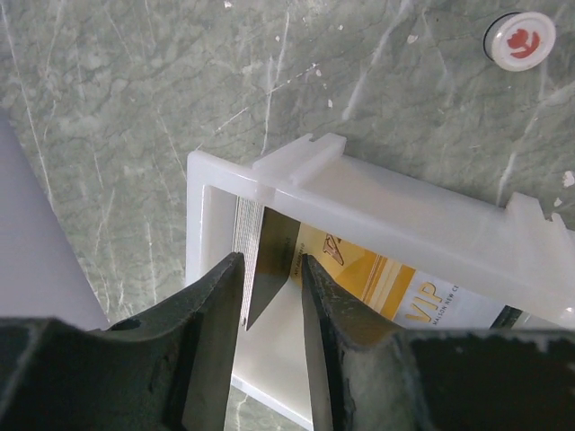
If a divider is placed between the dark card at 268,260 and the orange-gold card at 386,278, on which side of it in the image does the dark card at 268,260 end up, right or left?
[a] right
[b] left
b
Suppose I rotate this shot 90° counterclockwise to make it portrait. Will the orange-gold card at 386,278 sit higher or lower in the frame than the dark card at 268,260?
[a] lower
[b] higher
b
